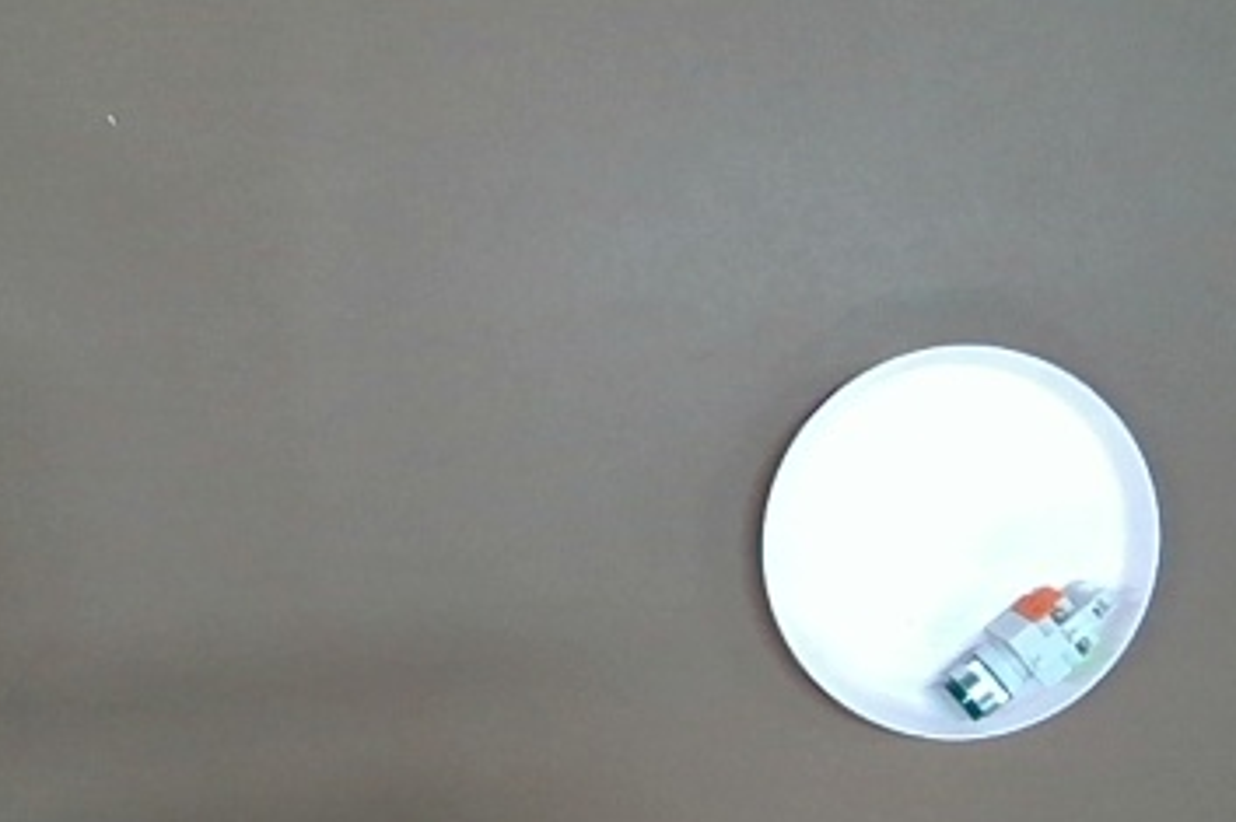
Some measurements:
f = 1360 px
Relative to the camera, the white plate sits at a depth of 25.2 inches.
Edge to edge, the white plate spans 7.3 inches.
